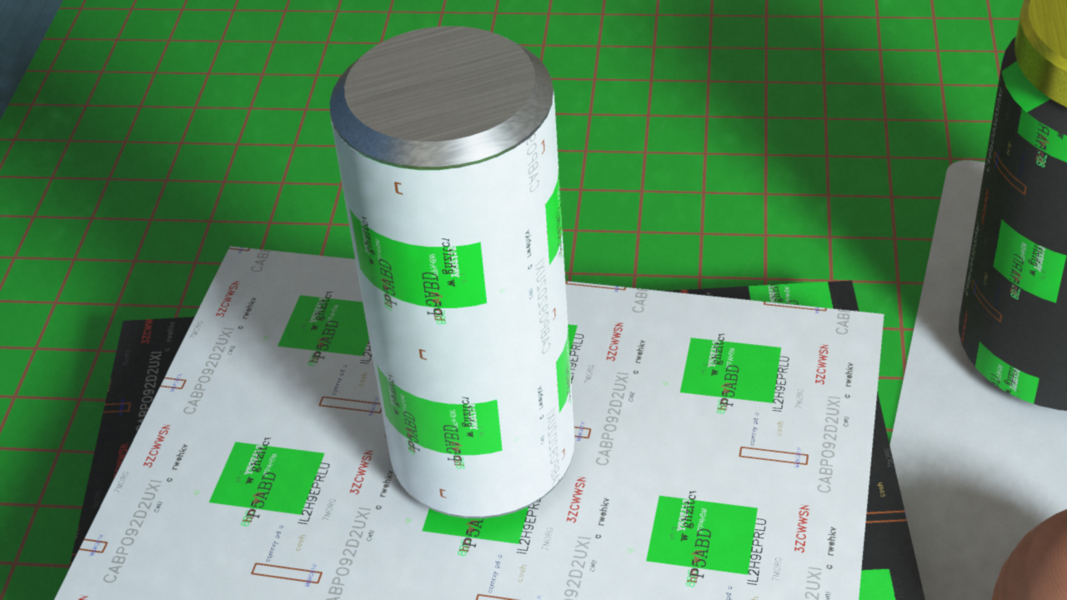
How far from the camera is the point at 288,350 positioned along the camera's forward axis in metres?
0.525

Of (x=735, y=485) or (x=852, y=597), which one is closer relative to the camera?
(x=852, y=597)

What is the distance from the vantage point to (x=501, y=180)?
38.8 cm

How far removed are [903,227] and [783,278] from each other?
0.052 metres

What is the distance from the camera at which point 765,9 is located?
28.33 inches

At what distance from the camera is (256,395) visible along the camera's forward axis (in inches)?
20.16

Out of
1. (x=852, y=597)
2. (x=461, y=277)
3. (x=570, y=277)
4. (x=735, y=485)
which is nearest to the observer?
(x=461, y=277)

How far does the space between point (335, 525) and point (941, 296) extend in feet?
0.778

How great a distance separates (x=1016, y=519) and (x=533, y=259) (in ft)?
0.647

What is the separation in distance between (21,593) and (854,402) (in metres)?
0.260

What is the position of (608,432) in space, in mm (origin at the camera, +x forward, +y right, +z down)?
(493, 22, 39)

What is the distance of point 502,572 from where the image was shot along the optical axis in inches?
18.08

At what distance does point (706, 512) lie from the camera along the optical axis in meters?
0.470

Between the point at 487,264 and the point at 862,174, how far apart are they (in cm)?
27.4

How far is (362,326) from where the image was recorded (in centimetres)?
53.1

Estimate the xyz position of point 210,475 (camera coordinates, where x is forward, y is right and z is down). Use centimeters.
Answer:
(49.0, -9.4, 5.1)

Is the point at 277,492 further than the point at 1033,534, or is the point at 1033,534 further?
the point at 277,492

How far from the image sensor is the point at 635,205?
2.077 ft

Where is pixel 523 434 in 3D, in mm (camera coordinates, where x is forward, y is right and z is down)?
(449, -3, 36)

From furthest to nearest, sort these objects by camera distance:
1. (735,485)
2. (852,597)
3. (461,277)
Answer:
(735,485), (852,597), (461,277)

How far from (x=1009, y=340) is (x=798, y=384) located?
7.8cm

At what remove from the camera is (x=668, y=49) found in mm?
703
